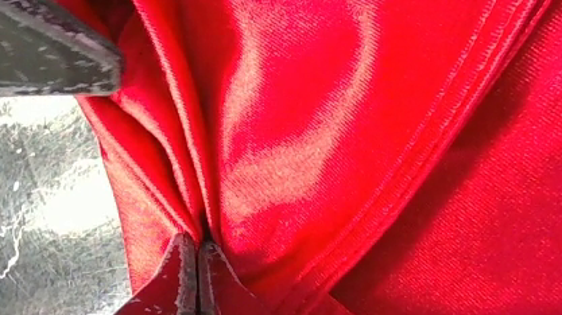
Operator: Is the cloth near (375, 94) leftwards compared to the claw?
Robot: No.
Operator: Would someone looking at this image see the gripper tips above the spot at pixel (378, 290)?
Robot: Yes.
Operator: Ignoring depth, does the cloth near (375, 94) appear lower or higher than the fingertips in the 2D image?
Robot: Higher.
